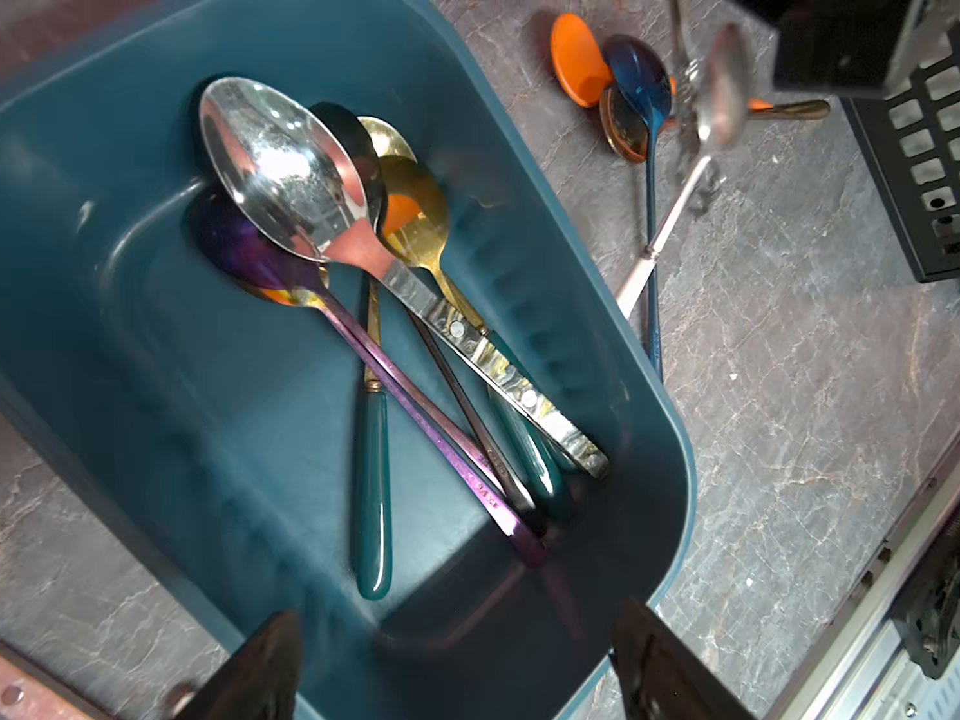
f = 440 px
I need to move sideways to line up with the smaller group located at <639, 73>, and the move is 0.097 m right.
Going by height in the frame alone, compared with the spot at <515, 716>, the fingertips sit higher.
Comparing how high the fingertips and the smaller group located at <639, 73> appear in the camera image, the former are lower.
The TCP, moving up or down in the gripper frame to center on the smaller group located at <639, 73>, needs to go 0.122 m up.
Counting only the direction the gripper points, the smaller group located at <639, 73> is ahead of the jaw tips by 0.217 m.
